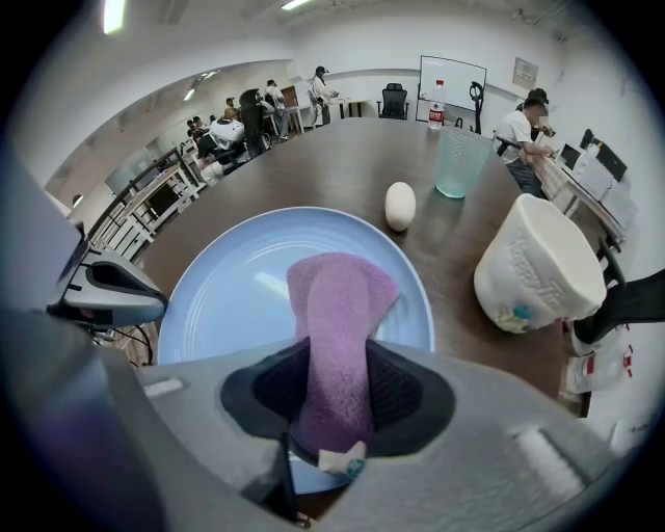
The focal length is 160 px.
> Which is further into the scene, the spot at (203, 324) or the spot at (320, 406)?
spot at (203, 324)
> Which is closer to the camera if you compare the spot at (395, 316) and the spot at (224, 160)?
spot at (395, 316)
> How much farther than the spot at (308, 278) is the spot at (300, 210) from the camera, in m?
0.059
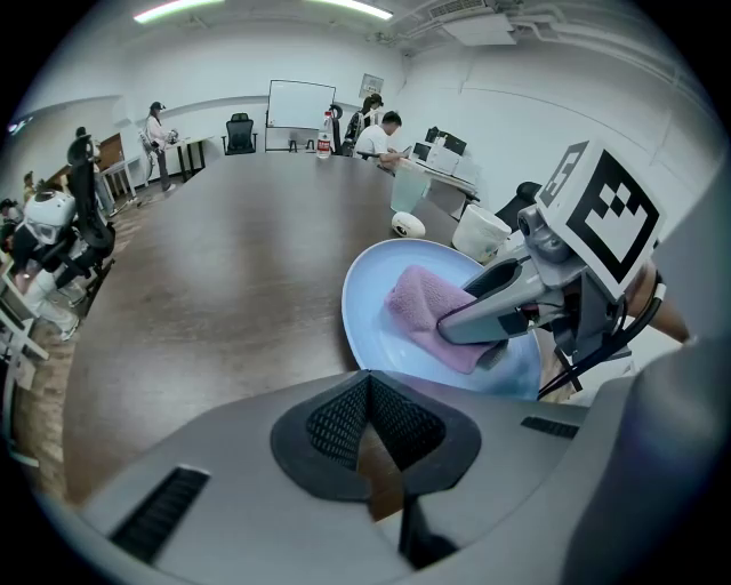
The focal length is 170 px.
> Which is further into the scene, the spot at (278, 368) or the spot at (230, 238)?
spot at (230, 238)
> Which is closer to the camera if you compare the spot at (516, 298) and the spot at (403, 445)?
spot at (403, 445)
> How much farther than the spot at (475, 359) is the spot at (210, 254) from the camera, in m?
0.051
